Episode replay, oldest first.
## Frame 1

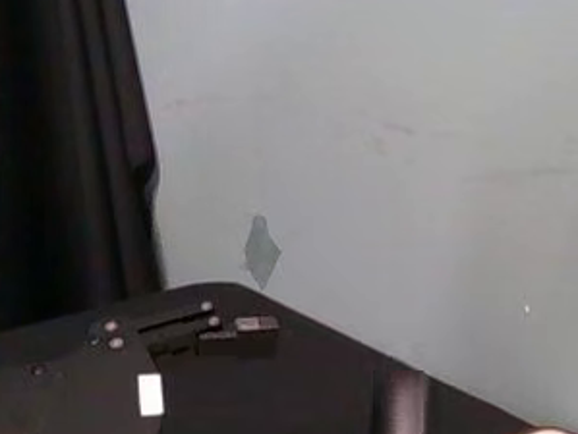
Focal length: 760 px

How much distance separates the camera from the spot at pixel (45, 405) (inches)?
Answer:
Around 11.0 inches.
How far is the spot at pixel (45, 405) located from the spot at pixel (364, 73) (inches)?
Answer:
Around 15.2 inches.
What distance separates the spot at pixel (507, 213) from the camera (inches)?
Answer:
Around 19.3 inches.
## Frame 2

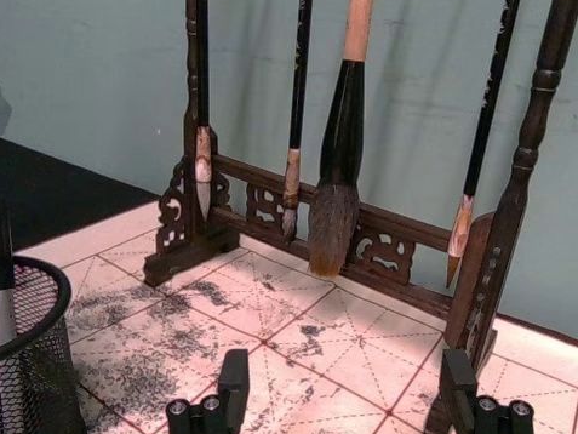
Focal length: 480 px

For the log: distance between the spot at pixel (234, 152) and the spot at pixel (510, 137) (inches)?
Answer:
Around 11.0 inches.
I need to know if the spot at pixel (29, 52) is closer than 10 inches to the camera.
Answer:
No.
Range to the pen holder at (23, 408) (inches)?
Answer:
Around 8.3 inches.
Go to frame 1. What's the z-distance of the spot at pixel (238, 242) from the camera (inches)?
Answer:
Around 32.1 inches.
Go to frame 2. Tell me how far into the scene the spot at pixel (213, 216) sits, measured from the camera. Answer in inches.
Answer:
Around 16.0 inches.
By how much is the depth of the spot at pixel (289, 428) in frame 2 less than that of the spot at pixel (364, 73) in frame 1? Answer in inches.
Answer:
12.2 inches.
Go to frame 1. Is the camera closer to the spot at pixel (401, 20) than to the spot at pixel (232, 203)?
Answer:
Yes.
